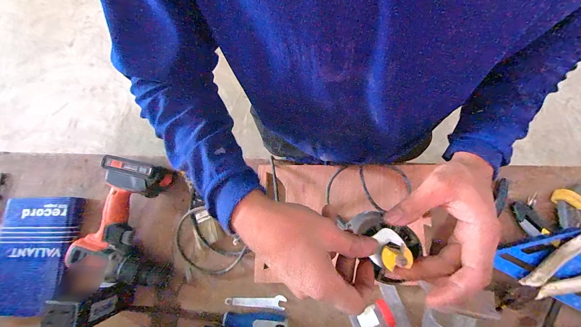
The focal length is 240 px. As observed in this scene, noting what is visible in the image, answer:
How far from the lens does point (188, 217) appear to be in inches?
18.87

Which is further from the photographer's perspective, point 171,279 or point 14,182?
point 14,182

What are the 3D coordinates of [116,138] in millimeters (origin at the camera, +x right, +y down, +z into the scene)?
(-1009, -147, 1421)

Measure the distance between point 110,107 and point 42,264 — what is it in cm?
137.8

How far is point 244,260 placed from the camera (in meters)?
0.464

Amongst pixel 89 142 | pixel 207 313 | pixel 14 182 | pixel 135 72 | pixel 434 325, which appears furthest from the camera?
pixel 89 142

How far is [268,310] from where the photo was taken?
445 millimetres

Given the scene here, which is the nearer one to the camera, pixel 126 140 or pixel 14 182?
pixel 14 182

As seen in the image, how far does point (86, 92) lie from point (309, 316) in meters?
1.819

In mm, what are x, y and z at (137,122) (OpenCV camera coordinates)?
(-924, -246, 1481)

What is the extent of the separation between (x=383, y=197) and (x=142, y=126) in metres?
1.493

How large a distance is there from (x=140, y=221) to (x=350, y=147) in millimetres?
422

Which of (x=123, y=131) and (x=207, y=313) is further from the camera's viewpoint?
(x=123, y=131)

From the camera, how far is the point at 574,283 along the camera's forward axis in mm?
419

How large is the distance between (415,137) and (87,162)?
2.097ft

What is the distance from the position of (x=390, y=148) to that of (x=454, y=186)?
13.5cm

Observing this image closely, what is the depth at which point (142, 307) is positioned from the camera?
0.438 meters

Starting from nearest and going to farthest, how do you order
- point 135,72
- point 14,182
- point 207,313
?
point 135,72
point 207,313
point 14,182

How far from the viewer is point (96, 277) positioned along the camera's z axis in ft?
1.388

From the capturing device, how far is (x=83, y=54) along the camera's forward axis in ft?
5.468

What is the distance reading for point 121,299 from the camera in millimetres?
428

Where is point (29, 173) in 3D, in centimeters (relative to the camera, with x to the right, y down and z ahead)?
(-54.6, 2.2, 51.2)

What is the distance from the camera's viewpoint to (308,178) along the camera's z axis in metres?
0.491
